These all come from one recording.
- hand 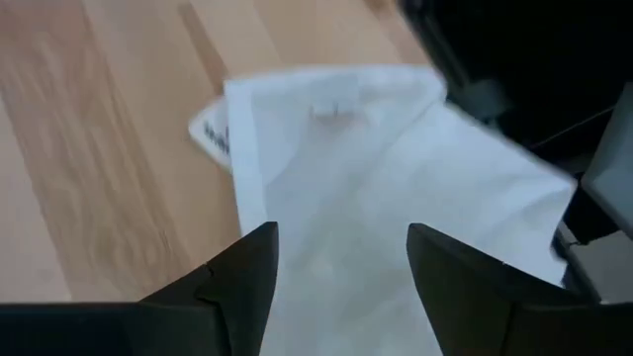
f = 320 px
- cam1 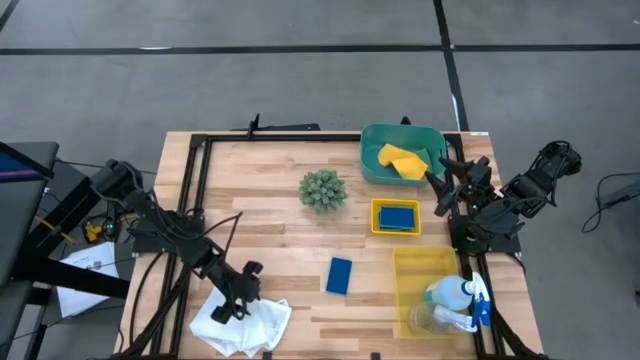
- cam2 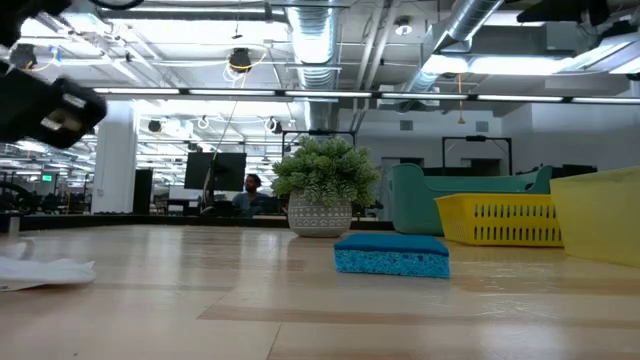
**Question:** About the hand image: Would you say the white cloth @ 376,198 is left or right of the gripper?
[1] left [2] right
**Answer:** 2

